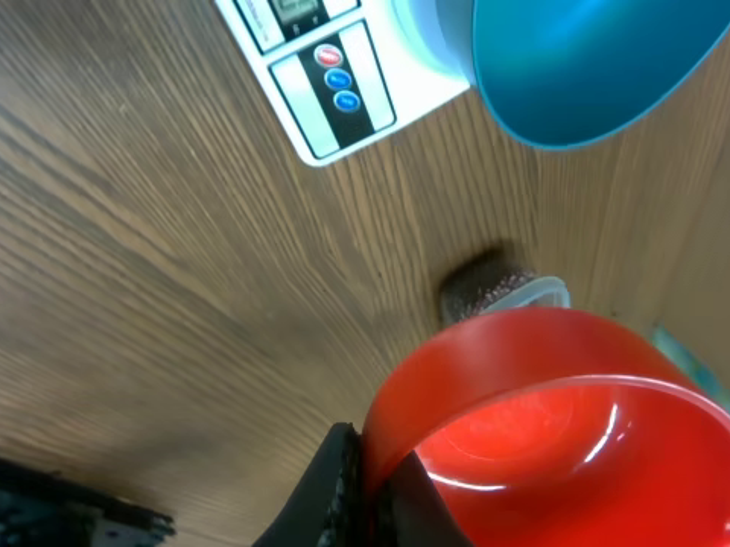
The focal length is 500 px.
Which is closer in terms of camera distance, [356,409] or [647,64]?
[647,64]

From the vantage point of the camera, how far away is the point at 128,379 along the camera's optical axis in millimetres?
376

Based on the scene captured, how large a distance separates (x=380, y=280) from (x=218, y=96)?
216mm

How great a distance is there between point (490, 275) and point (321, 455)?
39.2 centimetres

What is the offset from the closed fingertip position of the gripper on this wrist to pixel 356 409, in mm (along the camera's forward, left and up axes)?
(475, 10, -123)

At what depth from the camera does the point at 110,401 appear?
0.384 meters

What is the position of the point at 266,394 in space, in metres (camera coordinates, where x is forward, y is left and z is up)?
(0.470, 0.093, -0.115)

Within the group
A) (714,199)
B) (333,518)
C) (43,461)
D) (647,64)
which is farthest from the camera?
(714,199)

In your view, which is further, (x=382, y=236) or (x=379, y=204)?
(x=382, y=236)

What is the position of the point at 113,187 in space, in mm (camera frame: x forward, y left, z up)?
(274, 138, 47)

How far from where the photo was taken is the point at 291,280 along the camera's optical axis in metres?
0.384

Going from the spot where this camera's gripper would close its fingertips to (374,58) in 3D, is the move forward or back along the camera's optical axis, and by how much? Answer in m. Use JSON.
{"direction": "forward", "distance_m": 0.172}

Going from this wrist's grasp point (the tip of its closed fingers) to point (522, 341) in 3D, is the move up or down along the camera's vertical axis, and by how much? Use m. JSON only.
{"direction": "up", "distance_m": 0.023}

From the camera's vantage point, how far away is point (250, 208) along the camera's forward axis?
0.322 meters

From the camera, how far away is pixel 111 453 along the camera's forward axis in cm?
42.8

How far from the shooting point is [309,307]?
1.358 feet

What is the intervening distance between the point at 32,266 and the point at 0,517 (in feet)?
0.727

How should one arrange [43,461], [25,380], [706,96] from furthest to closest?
[706,96]
[43,461]
[25,380]

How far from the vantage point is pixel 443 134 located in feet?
1.156

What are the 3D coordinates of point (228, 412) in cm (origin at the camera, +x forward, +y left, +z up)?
(46.3, 12.7, -13.0)

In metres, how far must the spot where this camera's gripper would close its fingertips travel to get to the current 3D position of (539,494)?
0.044

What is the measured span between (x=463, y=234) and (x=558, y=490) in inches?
13.57

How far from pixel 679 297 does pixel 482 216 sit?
1.641 ft

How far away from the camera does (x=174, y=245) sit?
0.316 metres

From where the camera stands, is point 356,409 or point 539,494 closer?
point 539,494

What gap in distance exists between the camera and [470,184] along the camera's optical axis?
40.0 centimetres

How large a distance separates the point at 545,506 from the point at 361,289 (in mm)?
324
